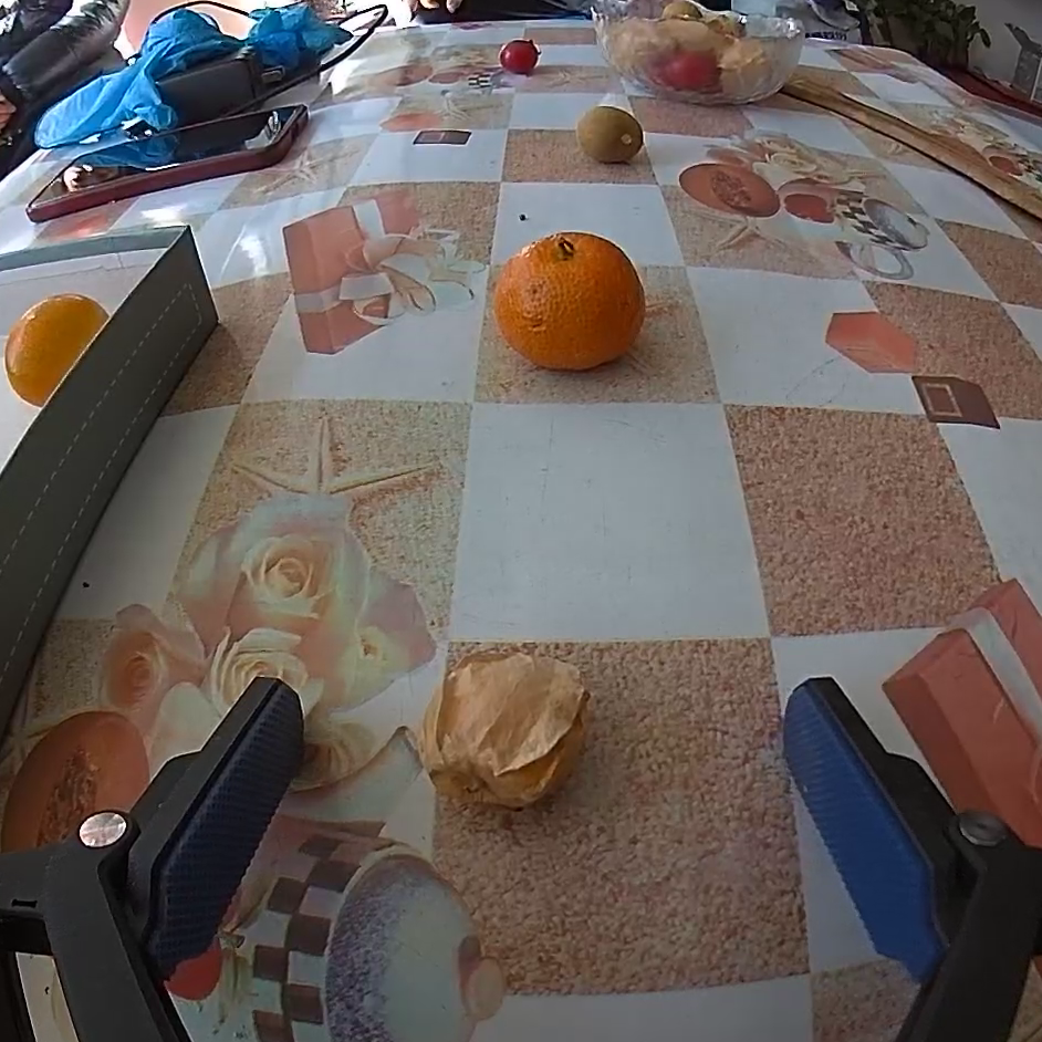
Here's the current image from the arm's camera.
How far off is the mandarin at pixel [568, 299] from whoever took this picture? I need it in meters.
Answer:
0.155 meters.
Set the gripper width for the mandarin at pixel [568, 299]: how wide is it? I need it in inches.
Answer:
1.5 inches.
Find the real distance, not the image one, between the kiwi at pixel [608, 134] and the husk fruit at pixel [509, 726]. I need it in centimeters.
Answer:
24.0 centimeters.
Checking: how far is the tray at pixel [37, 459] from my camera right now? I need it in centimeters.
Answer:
11.9 centimeters.
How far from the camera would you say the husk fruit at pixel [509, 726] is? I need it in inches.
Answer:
3.9 inches.
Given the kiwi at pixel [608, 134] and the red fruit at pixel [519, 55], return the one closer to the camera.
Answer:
The kiwi.
